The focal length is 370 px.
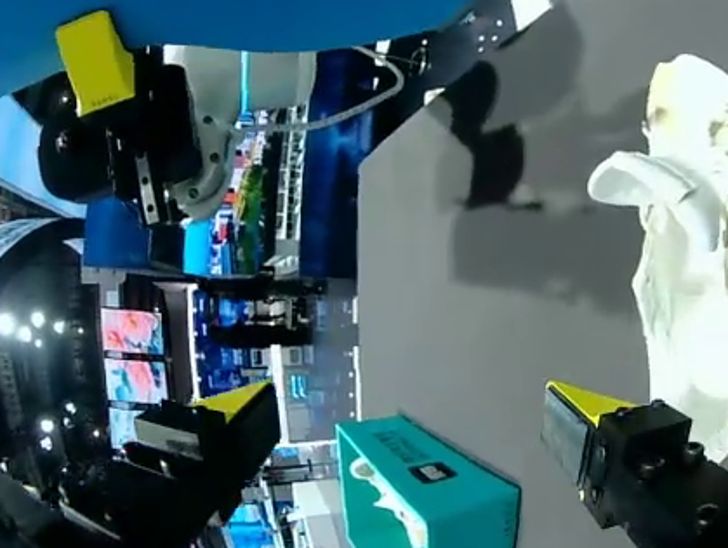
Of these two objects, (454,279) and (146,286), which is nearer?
(454,279)

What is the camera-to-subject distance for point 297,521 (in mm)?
4816

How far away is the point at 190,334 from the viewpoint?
5.61 metres

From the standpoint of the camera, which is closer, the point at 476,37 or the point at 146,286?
the point at 476,37

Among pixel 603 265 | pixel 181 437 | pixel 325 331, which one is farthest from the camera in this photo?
pixel 325 331

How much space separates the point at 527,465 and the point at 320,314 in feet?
15.41

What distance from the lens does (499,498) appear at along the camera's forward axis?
0.38 m

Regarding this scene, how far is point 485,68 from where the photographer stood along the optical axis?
45.9 cm

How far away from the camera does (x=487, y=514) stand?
365 millimetres

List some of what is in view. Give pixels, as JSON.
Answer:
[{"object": "shoe", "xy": [718, 260]}]

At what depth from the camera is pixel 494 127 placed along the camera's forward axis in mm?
446

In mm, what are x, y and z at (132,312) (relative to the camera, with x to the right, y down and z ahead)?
(-3893, 664, 5241)

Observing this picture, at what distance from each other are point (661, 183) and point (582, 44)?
304mm

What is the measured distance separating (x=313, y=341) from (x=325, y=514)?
101.34 inches

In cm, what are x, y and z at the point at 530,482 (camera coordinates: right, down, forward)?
(19.3, 26.4, 36.8)

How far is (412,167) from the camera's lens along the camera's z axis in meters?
0.69

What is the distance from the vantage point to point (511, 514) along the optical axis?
1.236ft

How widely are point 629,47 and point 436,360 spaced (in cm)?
52.8
